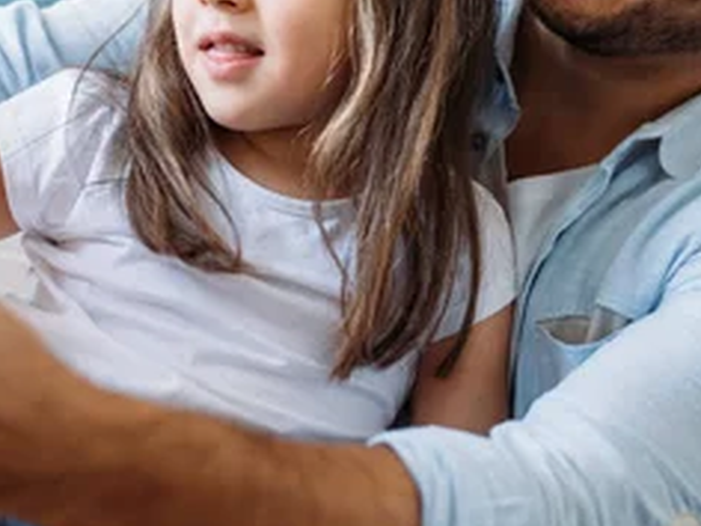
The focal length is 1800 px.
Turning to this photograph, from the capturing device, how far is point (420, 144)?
1239 mm

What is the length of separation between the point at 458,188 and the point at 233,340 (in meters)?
0.19

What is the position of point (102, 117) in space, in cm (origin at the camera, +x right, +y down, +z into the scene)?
(-17, -10, 127)

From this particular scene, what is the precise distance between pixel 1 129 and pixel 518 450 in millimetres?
498

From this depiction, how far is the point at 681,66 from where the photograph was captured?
4.57ft

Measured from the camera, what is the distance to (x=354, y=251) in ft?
4.01

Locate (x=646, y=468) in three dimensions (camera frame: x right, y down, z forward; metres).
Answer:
(0.16, 0.11, 0.97)

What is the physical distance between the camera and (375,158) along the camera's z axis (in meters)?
1.24

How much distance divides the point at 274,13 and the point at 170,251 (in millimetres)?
174

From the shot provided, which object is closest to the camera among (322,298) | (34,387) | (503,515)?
(34,387)

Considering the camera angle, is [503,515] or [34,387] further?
[503,515]

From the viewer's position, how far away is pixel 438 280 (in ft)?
3.95

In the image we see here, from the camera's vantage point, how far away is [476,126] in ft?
4.54

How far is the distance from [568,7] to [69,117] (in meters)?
0.38

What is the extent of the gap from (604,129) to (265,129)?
0.30m

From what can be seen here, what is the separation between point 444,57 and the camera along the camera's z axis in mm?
1280

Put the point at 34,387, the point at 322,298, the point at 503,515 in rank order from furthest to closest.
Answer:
1. the point at 322,298
2. the point at 503,515
3. the point at 34,387

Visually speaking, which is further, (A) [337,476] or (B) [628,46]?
(B) [628,46]

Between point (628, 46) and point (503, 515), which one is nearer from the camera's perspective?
point (503, 515)

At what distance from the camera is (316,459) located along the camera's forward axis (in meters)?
0.80

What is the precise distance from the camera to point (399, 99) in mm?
1260

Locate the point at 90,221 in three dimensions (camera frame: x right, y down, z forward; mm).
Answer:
(-176, -29, 1235)

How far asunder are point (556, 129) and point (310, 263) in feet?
0.99
